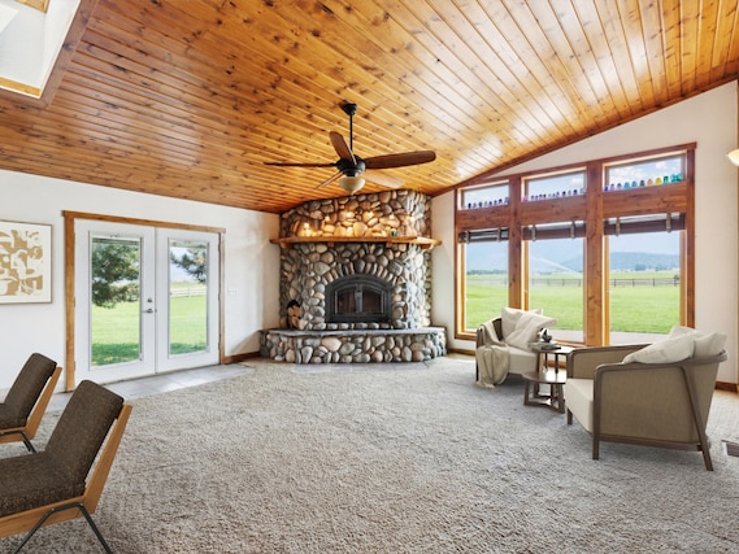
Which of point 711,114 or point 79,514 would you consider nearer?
point 79,514

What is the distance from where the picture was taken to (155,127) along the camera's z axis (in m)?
3.91

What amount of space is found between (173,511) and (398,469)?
1.38m

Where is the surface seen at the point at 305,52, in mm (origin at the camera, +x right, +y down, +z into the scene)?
(-493, -1735, 3173)

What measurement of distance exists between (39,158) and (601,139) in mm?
6891

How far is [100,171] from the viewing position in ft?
15.2

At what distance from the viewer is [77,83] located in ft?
10.2

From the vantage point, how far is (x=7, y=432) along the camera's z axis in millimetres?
2595

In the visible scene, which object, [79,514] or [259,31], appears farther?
[259,31]

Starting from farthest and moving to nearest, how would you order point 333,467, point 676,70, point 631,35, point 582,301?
point 582,301 > point 676,70 > point 631,35 > point 333,467

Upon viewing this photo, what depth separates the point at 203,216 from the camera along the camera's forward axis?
6028mm

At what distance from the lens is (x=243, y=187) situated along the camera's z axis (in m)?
5.75

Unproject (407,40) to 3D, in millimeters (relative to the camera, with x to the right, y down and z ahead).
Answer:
(295, -1856, 3235)

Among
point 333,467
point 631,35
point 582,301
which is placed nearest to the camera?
point 333,467

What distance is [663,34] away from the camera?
379 cm

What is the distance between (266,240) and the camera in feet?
22.9

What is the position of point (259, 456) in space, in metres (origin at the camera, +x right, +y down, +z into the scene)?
(-0.81, 1.31, 3.00)

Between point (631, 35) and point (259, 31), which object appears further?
point (631, 35)

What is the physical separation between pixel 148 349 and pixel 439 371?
397 centimetres

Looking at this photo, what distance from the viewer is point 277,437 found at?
3.34m

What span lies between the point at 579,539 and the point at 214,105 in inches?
161

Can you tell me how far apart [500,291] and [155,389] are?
5.22 metres

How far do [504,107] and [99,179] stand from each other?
15.6 feet
